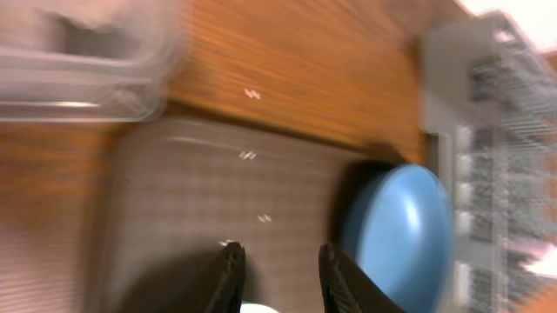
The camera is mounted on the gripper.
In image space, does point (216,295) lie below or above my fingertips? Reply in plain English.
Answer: Point (216,295) appears below the fingertips in the 2D image.
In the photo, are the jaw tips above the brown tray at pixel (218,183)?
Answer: No.
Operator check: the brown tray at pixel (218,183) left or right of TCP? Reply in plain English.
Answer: Looks like left.
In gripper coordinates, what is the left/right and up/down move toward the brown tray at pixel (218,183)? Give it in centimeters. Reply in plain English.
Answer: Go 5.0 cm left and 4.6 cm down.
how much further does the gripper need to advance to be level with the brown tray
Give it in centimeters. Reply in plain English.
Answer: 12.4 cm forward.
